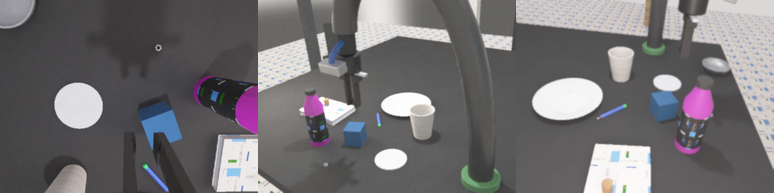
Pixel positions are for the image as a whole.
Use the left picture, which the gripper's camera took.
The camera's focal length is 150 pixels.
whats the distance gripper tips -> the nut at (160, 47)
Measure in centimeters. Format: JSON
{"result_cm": 18.3}

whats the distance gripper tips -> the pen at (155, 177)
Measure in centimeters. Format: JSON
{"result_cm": 22.4}

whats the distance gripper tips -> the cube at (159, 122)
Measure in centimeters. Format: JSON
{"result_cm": 11.1}

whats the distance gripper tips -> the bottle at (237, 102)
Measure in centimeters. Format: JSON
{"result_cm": 13.1}

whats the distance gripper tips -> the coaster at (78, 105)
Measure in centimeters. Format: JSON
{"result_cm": 17.8}

